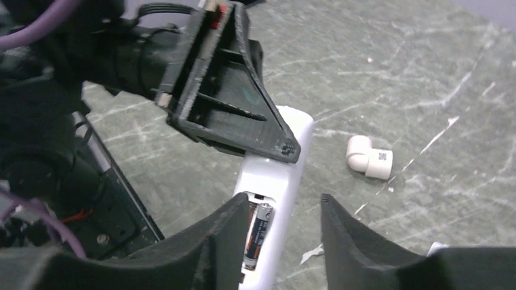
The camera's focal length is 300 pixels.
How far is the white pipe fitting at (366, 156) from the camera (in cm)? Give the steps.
Real span ~ 6.1 cm
Opposite edges: (347, 147), (391, 168)
Apparent span = sqrt((391 - 347)**2 + (168 - 147)**2) = 49 px
Distance from the camera = focal length * real span / apparent span = 300 * 6.1 / 49 = 37.3 cm
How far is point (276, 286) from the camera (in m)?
0.326
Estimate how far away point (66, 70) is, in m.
0.222
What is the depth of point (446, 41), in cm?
55.0
